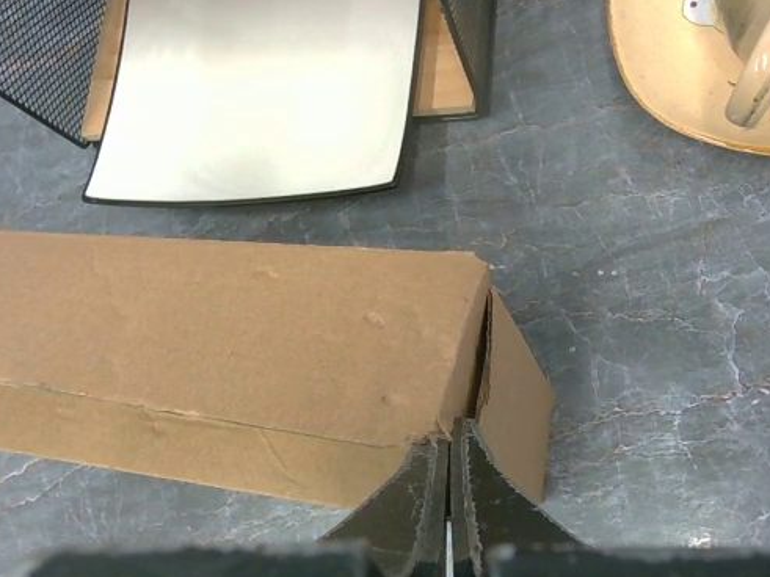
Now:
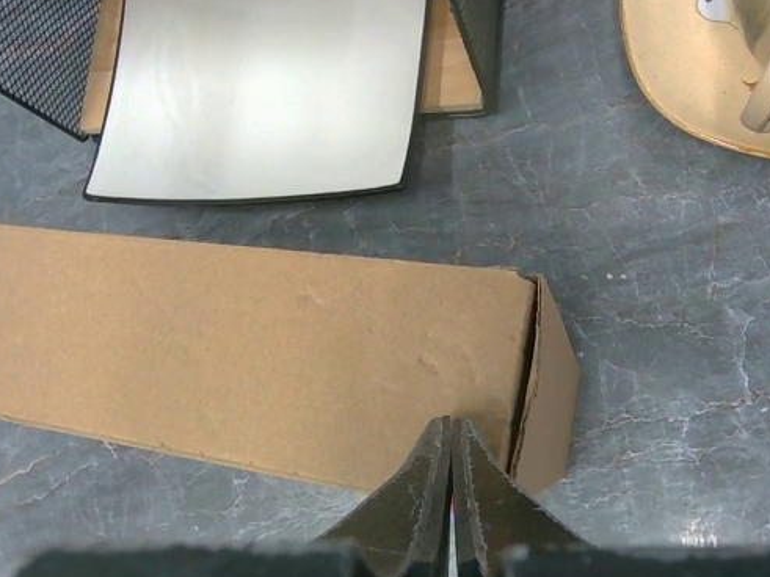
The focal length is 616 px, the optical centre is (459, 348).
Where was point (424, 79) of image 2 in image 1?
[417, 83]
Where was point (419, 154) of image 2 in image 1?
[413, 156]
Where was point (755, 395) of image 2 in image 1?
[745, 388]
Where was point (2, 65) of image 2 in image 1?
[6, 74]
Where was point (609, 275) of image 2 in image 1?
[600, 271]
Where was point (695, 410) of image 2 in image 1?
[686, 403]
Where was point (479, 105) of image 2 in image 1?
[471, 108]
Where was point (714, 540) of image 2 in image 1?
[708, 532]
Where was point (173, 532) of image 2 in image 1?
[165, 532]
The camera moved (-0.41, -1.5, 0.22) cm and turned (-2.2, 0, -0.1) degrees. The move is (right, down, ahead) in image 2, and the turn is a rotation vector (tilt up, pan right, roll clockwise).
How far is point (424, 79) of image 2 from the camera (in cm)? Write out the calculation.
In image 1: (417, 83)
Lens distortion: small
Without the rotation = (417, 83) rotated by (2.2, 0, 0.1) degrees = (417, 54)
Parallax in y = 54 − 79 = -25 px
Pixels from centre = 54 − 348 = -294 px
Depth = (focal length × move down − pixels from centre × move ahead) ÷ parallax = (616 × (-1.5) − (-294) × 0.22) ÷ (-25) = (-924 − (-64.68)) ÷ (-25) = -859.32 ÷ (-25) = 34.4 cm
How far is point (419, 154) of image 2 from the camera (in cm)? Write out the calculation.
In image 1: (413, 156)
Lens distortion: small
Without the rotation = (413, 156) rotated by (2.2, 0, 0.1) degrees = (413, 130)
Parallax in y = 130 − 154 = -24 px
Pixels from centre = 130 − 348 = -218 px
Depth = (focal length × move down − pixels from centre × move ahead) ÷ parallax = (616 × (-1.5) − (-218) × 0.22) ÷ (-24) = (-924 − (-47.96)) ÷ (-24) = -876.04 ÷ (-24) = 36.5 cm
